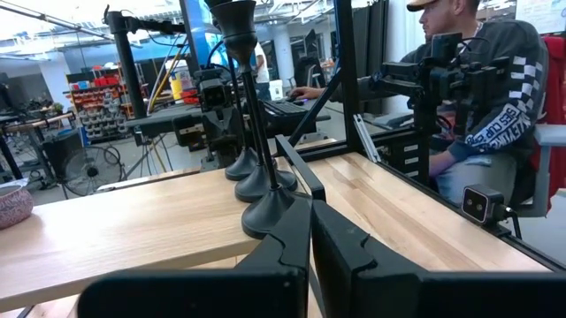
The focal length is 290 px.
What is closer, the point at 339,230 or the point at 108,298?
the point at 108,298

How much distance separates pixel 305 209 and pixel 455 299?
0.194 ft

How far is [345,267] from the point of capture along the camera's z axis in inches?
2.58

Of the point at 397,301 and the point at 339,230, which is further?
the point at 339,230

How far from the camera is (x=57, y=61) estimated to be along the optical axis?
338.0 cm

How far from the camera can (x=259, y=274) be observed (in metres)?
0.036

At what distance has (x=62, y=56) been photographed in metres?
3.380

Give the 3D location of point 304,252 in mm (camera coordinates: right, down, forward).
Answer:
(5, 21, 67)

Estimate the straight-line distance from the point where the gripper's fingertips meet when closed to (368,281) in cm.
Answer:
5.5

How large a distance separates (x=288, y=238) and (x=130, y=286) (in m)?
0.042

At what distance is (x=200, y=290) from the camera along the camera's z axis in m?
0.036

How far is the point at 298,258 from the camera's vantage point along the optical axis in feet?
0.208

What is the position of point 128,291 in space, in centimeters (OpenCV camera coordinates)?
(-2.0, 1.7, 3.6)

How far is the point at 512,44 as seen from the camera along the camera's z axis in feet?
2.410

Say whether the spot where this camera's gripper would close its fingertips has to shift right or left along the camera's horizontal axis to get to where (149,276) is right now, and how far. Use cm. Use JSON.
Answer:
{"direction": "left", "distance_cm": 2.7}

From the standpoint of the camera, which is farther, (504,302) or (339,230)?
(339,230)

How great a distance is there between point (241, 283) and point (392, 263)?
0.126ft

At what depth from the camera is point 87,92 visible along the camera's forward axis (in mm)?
3288

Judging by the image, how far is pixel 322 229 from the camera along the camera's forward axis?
0.274ft

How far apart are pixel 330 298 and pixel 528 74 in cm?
90.8

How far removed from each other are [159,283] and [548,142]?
39.66 inches

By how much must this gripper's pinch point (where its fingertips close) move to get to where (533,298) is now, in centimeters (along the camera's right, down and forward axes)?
(2.2, -0.1, -7.2)

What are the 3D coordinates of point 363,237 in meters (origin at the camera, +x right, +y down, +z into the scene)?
(0.020, 0.019, 0.074)

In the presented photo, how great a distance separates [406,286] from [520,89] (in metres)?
0.906
